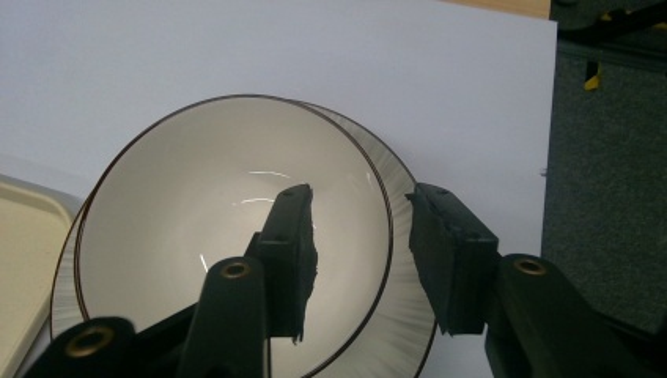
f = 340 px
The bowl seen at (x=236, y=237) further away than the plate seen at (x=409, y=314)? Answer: Yes
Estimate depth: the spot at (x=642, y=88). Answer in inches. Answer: Close to 37.9 in.
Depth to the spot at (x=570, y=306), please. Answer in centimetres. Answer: Around 5.8 cm.
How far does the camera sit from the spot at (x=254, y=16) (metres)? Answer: Around 0.258 m.
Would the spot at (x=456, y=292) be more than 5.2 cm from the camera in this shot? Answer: Yes
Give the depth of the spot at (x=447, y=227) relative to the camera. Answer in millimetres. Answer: Roughly 78 mm.
